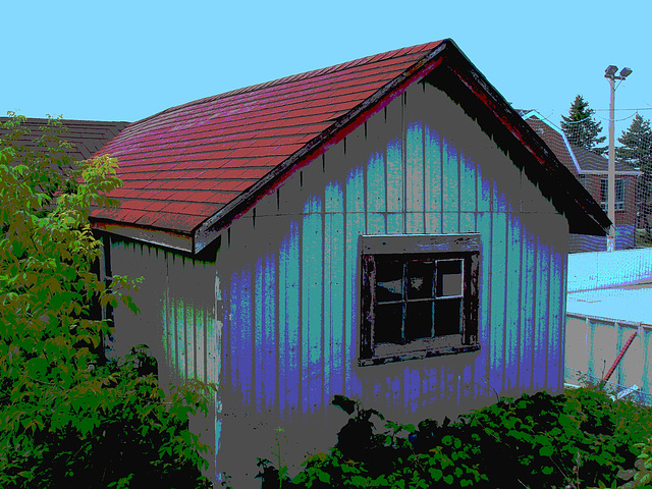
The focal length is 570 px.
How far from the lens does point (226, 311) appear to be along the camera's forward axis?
476 centimetres

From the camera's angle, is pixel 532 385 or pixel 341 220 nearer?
pixel 341 220

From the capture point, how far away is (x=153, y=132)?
10.8 metres

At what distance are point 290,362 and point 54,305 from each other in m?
2.04

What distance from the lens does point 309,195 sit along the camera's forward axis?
16.7 feet

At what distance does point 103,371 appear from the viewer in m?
5.77

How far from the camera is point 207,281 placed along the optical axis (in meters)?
4.90

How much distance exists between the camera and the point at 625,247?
36.0m

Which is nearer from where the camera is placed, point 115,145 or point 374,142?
point 374,142

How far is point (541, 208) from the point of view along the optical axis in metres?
6.41

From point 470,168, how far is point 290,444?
10.7 feet

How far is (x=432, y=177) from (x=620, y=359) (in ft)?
22.5

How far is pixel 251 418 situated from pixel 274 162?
2.18 metres

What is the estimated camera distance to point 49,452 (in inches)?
191

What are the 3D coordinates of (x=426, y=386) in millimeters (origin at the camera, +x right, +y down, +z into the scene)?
(1013, 1434, 5770)

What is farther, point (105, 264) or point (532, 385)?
point (105, 264)

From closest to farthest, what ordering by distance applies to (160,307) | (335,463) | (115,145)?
(335,463), (160,307), (115,145)

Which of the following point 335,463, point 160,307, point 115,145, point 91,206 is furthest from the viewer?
point 115,145

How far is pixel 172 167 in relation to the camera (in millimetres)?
6957

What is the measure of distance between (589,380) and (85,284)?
390 inches

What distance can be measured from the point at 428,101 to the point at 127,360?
4250 millimetres

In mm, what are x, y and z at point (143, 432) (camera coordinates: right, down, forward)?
(-1419, 1459, 4438)

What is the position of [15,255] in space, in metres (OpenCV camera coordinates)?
(-2.21, 0.08, 4.07)
